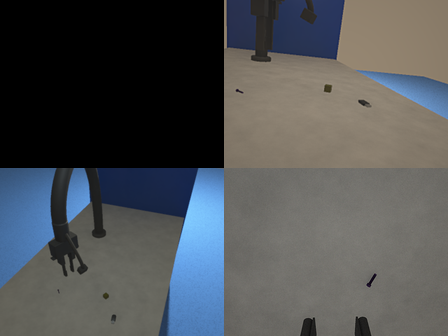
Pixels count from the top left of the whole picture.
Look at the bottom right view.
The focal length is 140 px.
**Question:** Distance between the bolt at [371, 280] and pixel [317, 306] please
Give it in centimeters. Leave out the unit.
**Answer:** 9.6

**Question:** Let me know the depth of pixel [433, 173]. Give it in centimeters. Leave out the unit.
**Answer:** 15.3

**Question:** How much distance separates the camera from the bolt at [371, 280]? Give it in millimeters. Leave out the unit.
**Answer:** 202

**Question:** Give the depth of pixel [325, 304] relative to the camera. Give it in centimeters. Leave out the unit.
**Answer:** 22.3

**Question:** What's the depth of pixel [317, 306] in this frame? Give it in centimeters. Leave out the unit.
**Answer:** 22.5

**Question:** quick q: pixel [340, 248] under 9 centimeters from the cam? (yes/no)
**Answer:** no

